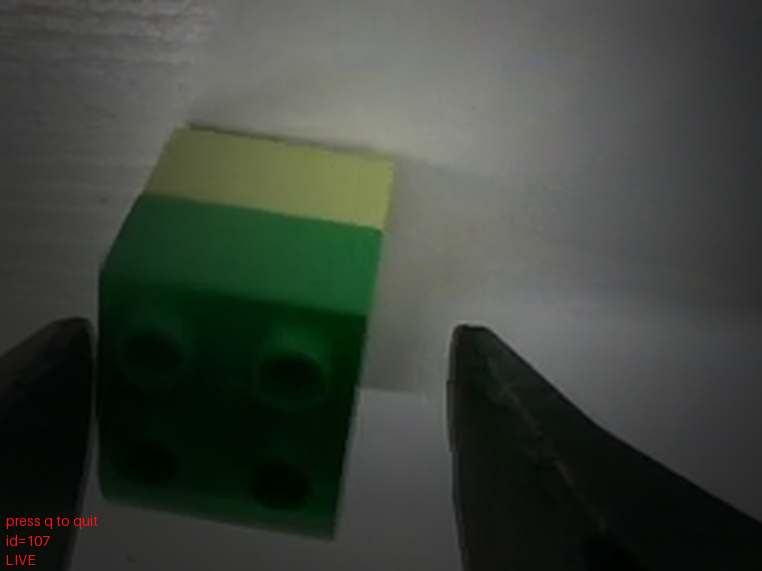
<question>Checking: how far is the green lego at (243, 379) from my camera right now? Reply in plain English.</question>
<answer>In camera coordinates, the green lego at (243, 379) has a depth of 13.8 centimetres.</answer>
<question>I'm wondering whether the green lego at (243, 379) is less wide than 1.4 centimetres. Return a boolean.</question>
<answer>False</answer>
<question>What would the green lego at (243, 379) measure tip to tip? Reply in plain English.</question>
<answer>The physical length of the green lego at (243, 379) comes to roughly 5.2 centimetres.</answer>
